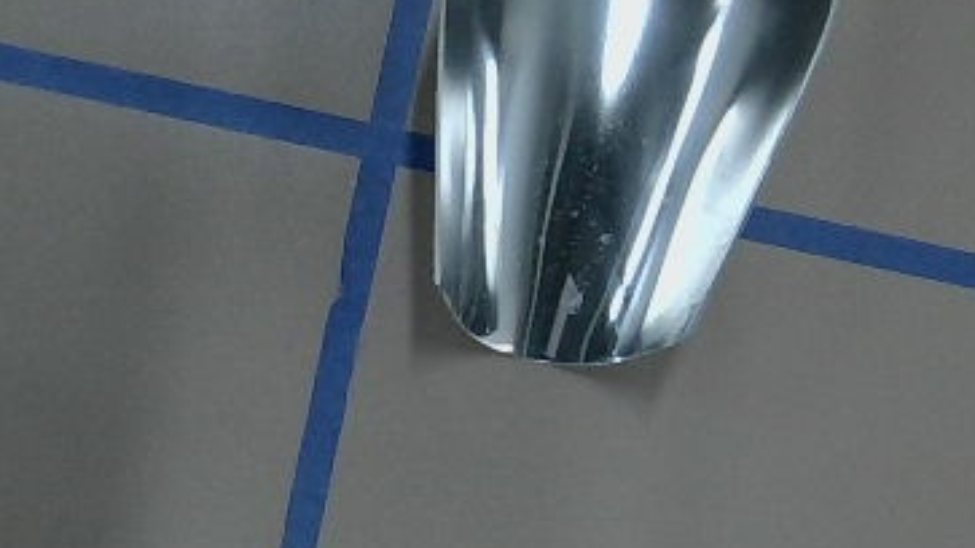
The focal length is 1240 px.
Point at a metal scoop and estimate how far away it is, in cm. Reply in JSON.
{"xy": [632, 63], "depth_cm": 30.7}
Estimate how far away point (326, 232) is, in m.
0.337
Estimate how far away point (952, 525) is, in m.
0.346
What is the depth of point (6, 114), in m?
0.333
